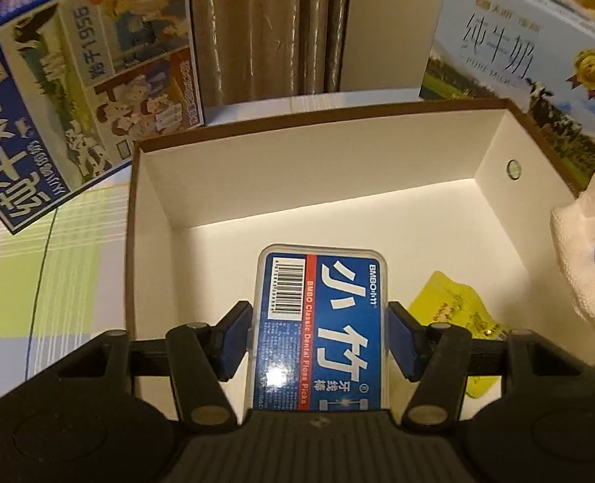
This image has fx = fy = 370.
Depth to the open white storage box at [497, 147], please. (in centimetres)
The depth of the open white storage box at [497, 147] is 33.8cm.
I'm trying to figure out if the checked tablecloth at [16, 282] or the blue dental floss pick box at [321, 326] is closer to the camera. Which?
Of the checked tablecloth at [16, 282] and the blue dental floss pick box at [321, 326], the lower depth value goes to the blue dental floss pick box.
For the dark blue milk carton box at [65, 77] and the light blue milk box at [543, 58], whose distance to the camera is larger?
Checking the dark blue milk carton box at [65, 77] against the light blue milk box at [543, 58], the farther from the camera turns out to be the light blue milk box.
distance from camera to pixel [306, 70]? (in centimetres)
The estimated depth of pixel [306, 70] from the camera is 128.8cm.
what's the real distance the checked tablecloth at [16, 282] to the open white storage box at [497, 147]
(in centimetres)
The segment joining the checked tablecloth at [16, 282] and the open white storage box at [497, 147] has a length of 52.9cm.
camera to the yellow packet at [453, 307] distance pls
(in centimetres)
The depth of the yellow packet at [453, 307] is 29.1cm.
